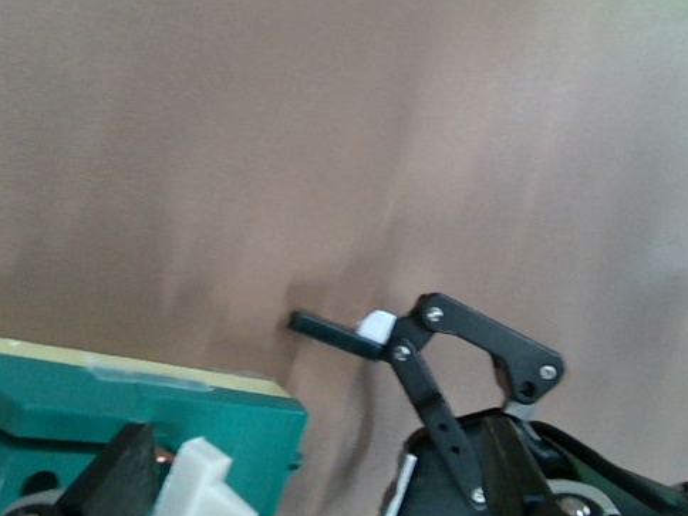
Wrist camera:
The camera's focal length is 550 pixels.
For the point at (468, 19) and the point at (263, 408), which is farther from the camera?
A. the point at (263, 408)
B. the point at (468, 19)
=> B
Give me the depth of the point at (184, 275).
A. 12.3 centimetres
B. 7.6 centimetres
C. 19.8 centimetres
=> C
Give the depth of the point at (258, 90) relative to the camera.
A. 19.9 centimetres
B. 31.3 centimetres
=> A
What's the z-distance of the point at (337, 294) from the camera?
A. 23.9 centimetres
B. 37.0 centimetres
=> A
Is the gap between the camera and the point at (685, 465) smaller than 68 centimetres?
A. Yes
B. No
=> A
